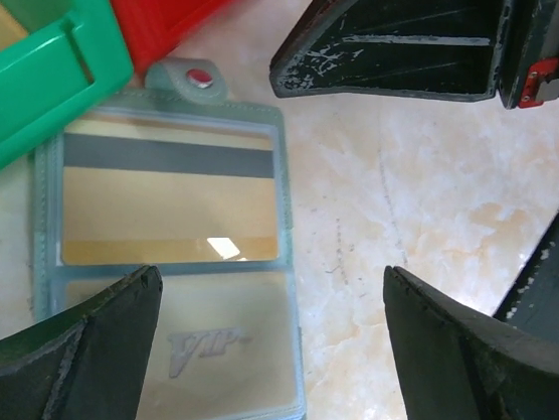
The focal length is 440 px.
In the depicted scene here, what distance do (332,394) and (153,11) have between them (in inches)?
6.81

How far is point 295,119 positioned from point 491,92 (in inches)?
3.64

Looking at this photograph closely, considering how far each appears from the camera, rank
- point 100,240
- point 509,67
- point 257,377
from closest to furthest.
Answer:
point 509,67 < point 100,240 < point 257,377

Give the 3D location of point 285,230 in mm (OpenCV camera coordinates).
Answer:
(2, 9, 200)

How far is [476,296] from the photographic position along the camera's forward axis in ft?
0.819

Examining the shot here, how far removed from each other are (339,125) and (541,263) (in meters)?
0.166

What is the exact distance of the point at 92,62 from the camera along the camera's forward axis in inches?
5.40

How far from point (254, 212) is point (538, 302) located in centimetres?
19.6

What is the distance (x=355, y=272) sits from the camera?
0.706ft

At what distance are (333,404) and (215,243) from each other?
92 millimetres

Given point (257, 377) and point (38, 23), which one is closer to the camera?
point (38, 23)

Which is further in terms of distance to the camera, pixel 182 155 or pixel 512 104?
pixel 182 155

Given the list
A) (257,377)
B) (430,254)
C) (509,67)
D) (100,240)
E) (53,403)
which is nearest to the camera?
(53,403)

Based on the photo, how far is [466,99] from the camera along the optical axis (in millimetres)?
155

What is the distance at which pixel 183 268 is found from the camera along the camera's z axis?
0.175 metres

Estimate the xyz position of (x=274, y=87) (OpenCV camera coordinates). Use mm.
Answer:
(-2, -49, 174)

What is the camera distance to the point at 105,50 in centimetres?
13.8

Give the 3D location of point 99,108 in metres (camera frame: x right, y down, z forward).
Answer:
(-0.072, -0.040, 0.172)

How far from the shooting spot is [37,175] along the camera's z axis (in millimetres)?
158

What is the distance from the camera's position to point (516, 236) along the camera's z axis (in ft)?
0.902

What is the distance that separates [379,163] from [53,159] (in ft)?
0.514

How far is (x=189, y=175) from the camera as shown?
18.4cm

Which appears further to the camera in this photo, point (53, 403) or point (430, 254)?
point (430, 254)
